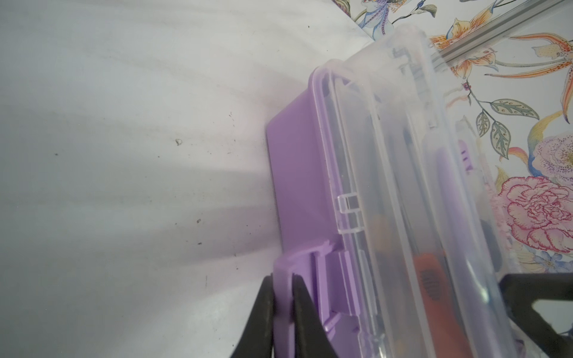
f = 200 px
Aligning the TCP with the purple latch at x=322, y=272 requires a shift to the right.
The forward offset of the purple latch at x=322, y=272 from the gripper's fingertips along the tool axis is 1.7 centimeters.
